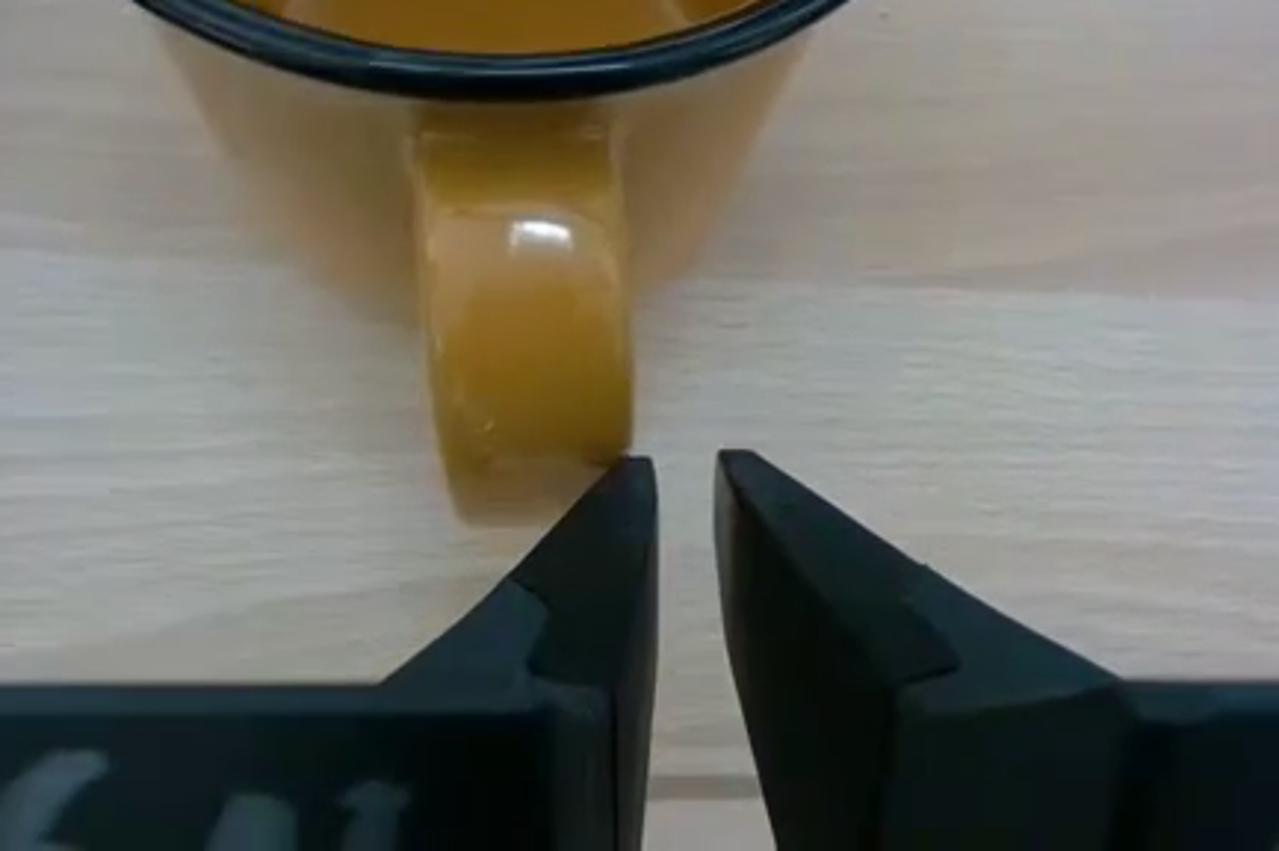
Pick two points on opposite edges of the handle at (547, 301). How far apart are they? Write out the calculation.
Actual span ~ 2.0 cm
Opposite edges: (422, 309), (628, 297)
Apparent span = sqrt((628 - 422)**2 + (309 - 297)**2) = 206 px
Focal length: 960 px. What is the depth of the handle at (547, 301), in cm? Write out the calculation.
Distance = focal length * actual span / apparent span = 960 * 2.0 / 206 = 9.3 cm
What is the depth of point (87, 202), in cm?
18.9
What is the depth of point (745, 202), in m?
0.20
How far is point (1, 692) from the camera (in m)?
0.04
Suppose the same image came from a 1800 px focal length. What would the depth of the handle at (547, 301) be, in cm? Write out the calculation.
Distance = focal length * actual span / apparent span = 1800 * 2.0 / 206 = 17.5 cm
